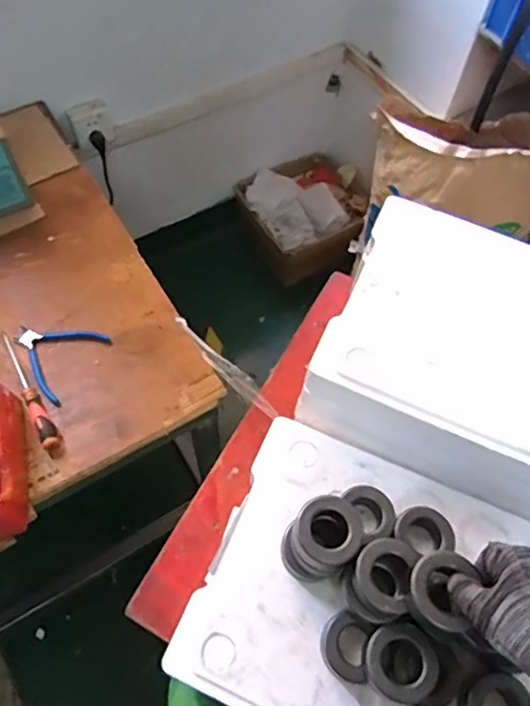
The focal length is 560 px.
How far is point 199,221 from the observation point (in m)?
1.704

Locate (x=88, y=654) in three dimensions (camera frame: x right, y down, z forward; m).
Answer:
(-0.390, 0.666, 1.227)

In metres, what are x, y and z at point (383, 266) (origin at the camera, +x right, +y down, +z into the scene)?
(0.138, -0.101, 0.650)

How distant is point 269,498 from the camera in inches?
23.77

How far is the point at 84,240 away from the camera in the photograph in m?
0.975

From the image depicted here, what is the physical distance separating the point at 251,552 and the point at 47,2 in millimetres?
1092

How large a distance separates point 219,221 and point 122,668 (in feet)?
3.973

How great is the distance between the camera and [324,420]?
666mm

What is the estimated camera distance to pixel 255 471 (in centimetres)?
61.7

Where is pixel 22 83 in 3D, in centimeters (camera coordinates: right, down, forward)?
(-51.8, -57.5, 118.6)

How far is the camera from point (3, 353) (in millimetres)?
883

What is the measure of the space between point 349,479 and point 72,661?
3.176ft

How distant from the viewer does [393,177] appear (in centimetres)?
123.2

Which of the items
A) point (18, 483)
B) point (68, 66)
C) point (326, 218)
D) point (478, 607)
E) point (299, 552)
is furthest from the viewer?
point (326, 218)

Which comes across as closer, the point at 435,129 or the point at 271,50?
the point at 435,129

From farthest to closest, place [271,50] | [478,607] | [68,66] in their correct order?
[271,50], [68,66], [478,607]

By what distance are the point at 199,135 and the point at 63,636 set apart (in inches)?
50.08

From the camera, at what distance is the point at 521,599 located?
383mm

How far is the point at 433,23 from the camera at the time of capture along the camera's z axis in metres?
1.404

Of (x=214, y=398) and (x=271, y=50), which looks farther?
(x=271, y=50)

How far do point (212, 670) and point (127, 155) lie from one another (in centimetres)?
123.5

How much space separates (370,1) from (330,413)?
1207mm

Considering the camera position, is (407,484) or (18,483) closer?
(407,484)
